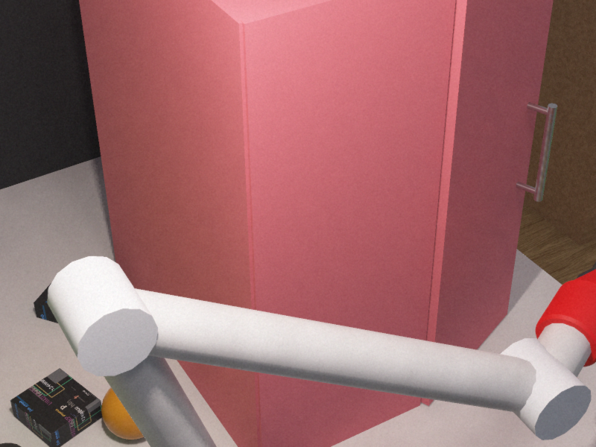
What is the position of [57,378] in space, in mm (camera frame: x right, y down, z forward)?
(-308, 199, 1403)

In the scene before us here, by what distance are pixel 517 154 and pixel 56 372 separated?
645 mm

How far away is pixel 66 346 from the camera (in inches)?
58.87

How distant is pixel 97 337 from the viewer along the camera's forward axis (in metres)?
0.88

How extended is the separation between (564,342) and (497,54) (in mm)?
311

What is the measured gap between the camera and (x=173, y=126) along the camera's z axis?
118.4 centimetres

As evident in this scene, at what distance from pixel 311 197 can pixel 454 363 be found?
0.22 m

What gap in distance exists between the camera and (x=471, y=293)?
137.8 centimetres

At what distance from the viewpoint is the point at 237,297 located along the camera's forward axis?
117.8 cm

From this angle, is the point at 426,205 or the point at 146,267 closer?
the point at 426,205

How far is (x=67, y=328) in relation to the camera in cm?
89.0

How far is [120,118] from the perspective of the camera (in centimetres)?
134.6

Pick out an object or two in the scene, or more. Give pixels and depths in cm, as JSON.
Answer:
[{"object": "box", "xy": [56, 408], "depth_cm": 136.2}]

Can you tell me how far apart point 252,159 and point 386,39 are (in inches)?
6.73

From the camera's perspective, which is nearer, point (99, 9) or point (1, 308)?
point (99, 9)

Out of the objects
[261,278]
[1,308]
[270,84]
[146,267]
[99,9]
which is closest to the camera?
[270,84]

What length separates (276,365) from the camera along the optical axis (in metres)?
0.96

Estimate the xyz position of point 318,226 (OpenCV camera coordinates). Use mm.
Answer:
(21, 3, 1130)
